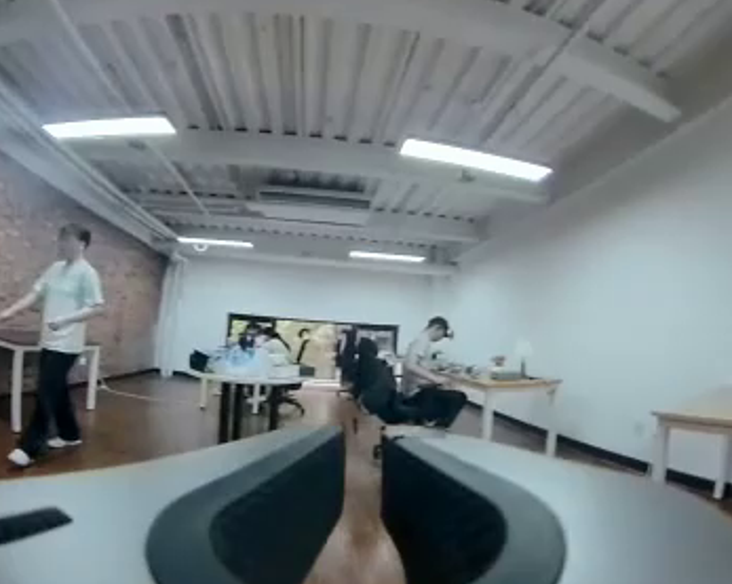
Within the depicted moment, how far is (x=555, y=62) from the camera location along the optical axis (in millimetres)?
1574

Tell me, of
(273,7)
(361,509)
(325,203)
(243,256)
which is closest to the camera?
(273,7)

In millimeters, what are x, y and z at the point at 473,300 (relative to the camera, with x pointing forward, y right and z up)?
(5511, 1879, -158)

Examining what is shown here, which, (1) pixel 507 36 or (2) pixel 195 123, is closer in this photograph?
(1) pixel 507 36

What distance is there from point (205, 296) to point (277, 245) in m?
1.831

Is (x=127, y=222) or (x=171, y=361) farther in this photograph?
(x=171, y=361)

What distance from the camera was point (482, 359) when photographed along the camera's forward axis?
16.845ft

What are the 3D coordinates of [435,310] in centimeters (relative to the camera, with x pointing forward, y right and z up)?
(654.3, 142.3, -39.5)

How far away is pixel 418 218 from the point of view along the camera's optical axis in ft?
17.536

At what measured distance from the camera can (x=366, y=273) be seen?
21.039 ft

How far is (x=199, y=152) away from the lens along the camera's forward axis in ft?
9.788

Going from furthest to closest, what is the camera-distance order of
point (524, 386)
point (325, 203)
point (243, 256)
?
point (243, 256) > point (325, 203) > point (524, 386)

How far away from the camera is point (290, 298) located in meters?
6.240

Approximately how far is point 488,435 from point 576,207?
2.600m

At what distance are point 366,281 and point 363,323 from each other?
838 mm

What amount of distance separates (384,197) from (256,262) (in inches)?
118.97

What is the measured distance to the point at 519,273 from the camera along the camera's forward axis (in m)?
4.270

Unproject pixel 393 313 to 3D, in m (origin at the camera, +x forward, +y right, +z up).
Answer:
(6.472, 0.550, -0.427)

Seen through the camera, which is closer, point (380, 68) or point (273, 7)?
point (273, 7)

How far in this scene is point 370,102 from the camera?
2.563 m

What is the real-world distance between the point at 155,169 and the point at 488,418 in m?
5.158

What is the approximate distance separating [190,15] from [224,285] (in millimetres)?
5116

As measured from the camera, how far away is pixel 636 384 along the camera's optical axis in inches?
93.65
